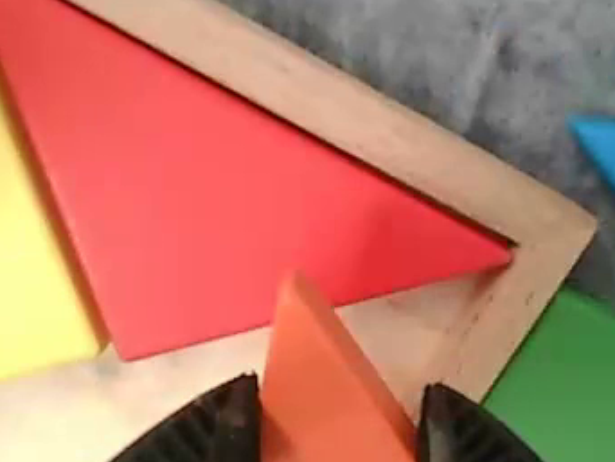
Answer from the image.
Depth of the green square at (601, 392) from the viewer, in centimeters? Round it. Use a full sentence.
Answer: The green square at (601, 392) has a depth from the camera of 14 cm.
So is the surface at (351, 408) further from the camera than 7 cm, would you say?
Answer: yep
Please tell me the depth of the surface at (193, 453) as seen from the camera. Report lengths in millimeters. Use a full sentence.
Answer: Along the camera's viewing axis, the surface at (193, 453) is 105 mm out.
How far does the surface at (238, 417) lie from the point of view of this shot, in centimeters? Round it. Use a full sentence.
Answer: The camera is separated from the surface at (238, 417) by 11 cm.
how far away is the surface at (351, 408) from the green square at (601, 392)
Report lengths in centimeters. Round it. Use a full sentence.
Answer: From the green square at (601, 392) to the surface at (351, 408) it is 5 cm.
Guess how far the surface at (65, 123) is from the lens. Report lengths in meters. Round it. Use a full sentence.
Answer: The camera is separated from the surface at (65, 123) by 0.13 m.
